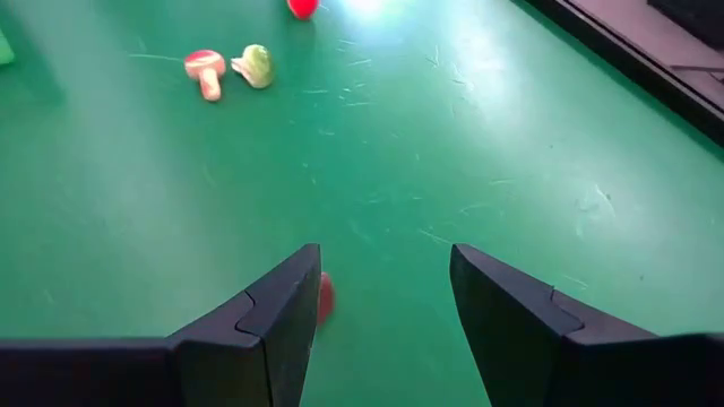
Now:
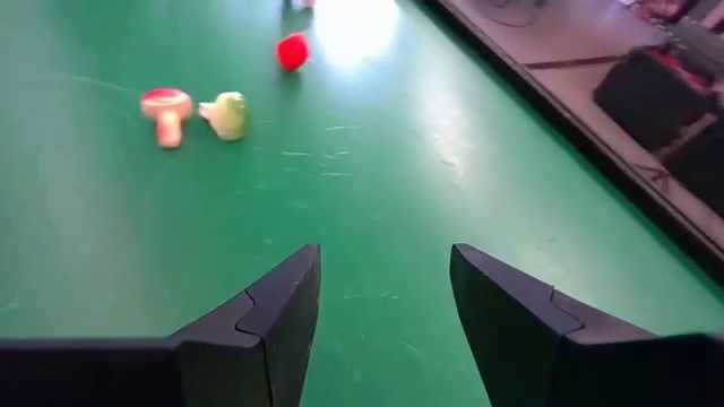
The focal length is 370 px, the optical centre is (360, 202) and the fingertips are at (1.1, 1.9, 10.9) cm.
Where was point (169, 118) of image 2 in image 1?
[208, 75]
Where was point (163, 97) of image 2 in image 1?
[201, 58]
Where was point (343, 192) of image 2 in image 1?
[365, 119]
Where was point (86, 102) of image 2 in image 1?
[139, 74]
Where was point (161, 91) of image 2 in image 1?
[198, 53]
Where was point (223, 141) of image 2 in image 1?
[255, 89]
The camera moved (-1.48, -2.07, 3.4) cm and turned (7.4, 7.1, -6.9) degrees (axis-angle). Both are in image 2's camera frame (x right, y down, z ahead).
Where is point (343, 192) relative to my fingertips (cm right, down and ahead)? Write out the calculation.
Match in image 1: (365, 119)
Lens distortion: small
Without the rotation = (365, 119) rotated by (-7.4, -7.1, 6.9) degrees = (326, 166)
Disparity in y = 166 − 192 = -26 px
Pixels from centre = 166 − 202 = -36 px
Depth = (focal length × move down − pixels from centre × move ahead) / disparity = (370 × (-2.07) − (-36) × 3.4) / (-26) = (-765.9 − (-122.4)) / (-26) = -643.5 / (-26) = 24.8 cm
Right of the camera = (x − centre x) × depth / focal length = (343 − 360) × 24.8 / 370 = -1.1 cm
Down from the camera = (y − centre y) × depth / focal length = (192 − 202) × 24.8 / 370 = -0.7 cm
Offset = (right, down, depth) − fingertips = (-1.1, -0.7, 24.8) − (1.1, 1.9, 10.9) = (-2.2, -2.6, 13.9) cm
If I closed now, would that point be between the fingertips? no
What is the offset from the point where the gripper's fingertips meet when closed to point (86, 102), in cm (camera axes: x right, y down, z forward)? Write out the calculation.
Match in image 1: (139, 74)
Lens distortion: small, but the parallax is too slight for a reliable depth
Depth ≈ 22.9 cm
Right of the camera ≈ -17.2 cm
Down from the camera ≈ -6.3 cm
Offset = (right, down, depth) − fingertips = (-17.2, -6.3, 22.9) − (1.1, 1.9, 10.9) = (-18.3, -8.2, 12.0) cm
If I closed now, would that point be between the fingertips? no
